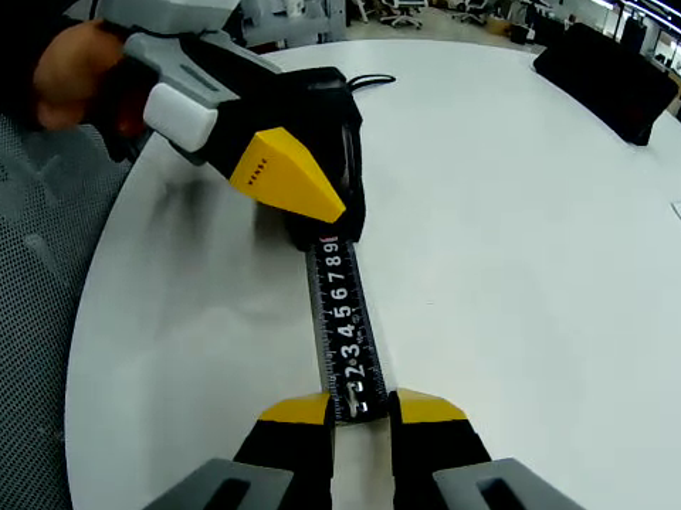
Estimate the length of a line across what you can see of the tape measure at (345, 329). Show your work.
Actual size ≈ 2.5 cm
Edges: (317, 336), (370, 324)
Size in pixels = √((370 − 317)² + (336 − 324)²) = 54 px
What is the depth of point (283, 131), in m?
0.117
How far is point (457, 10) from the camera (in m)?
3.399
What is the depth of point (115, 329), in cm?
14.2
